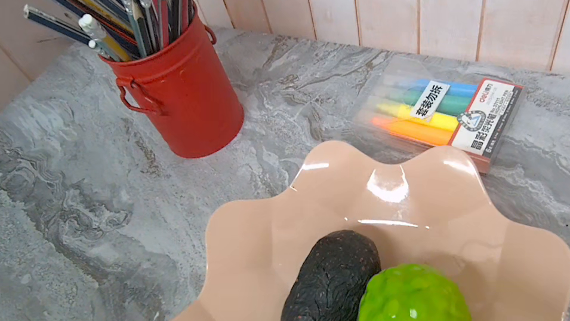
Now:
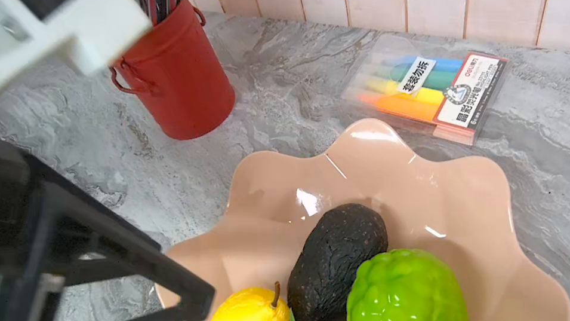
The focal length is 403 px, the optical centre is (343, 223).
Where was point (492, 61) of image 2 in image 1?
[507, 87]
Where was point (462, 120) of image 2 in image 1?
[477, 147]
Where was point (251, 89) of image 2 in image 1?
[260, 108]
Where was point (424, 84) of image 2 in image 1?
[438, 109]
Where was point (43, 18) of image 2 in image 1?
moved
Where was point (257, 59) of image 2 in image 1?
[267, 77]
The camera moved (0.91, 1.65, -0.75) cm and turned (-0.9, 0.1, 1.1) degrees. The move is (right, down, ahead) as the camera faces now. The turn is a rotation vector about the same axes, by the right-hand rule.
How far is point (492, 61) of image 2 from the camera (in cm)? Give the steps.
Same point in image 1: (507, 87)
Lens distortion: small, but non-square pixels can throw off triangulation
Depth ≈ 38.2 cm
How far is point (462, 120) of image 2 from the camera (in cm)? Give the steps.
Same point in image 1: (477, 147)
Lens distortion: small, but non-square pixels can throw off triangulation
Depth ≈ 35.3 cm
